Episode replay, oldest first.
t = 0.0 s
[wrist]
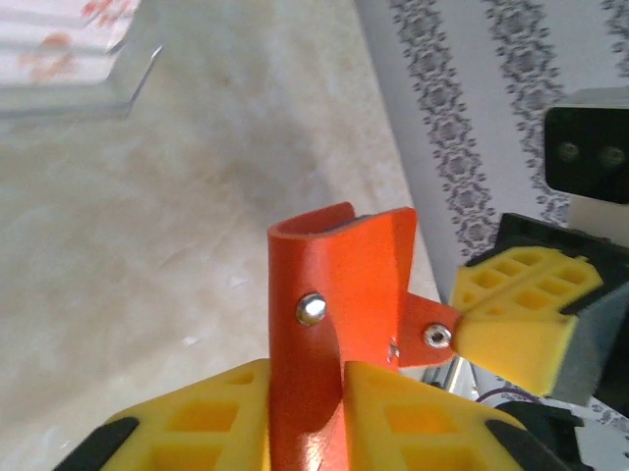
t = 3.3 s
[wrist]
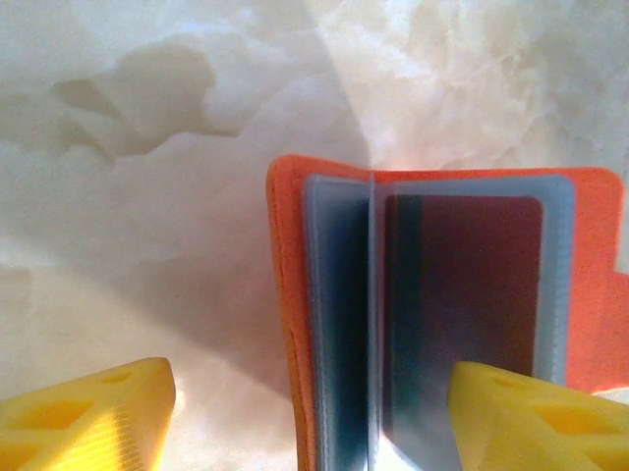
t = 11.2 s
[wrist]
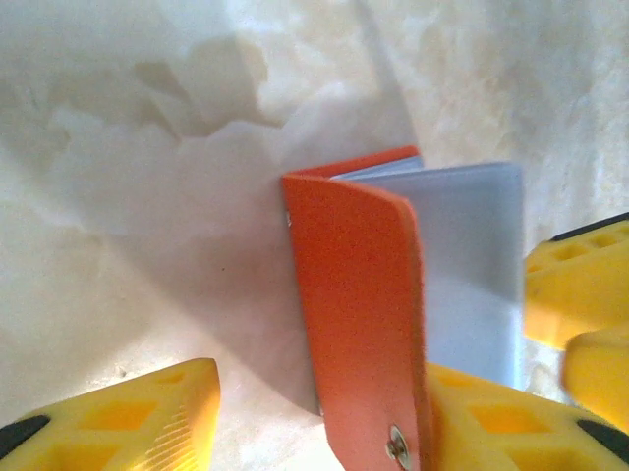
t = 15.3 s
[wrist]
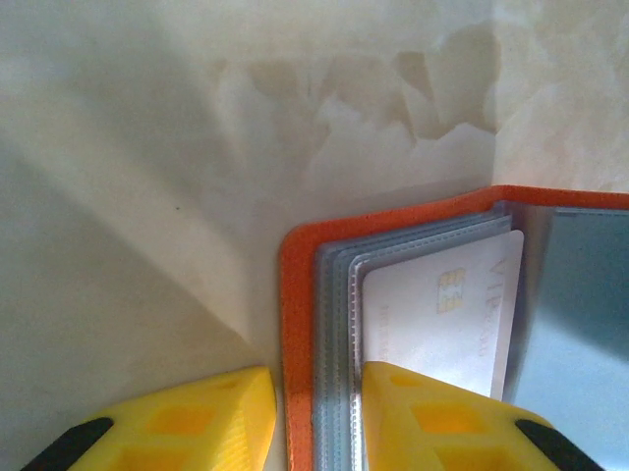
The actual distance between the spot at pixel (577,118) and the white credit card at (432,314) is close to 0.095 m.
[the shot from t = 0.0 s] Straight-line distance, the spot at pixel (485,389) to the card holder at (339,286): 0.731 m.
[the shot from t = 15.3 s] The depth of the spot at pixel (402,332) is 0.092 m.
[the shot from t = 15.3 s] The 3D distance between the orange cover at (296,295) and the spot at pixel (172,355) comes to 0.027 m.
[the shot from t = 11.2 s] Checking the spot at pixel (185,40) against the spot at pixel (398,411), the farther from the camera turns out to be the spot at pixel (185,40).
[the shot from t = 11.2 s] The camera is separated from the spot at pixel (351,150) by 0.146 m.
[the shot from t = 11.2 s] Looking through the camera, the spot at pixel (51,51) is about 0.087 m away.
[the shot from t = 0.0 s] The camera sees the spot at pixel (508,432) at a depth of 0.060 m.
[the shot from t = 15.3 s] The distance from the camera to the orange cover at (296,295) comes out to 0.083 m.
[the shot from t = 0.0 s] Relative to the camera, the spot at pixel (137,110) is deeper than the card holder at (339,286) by 0.129 m.
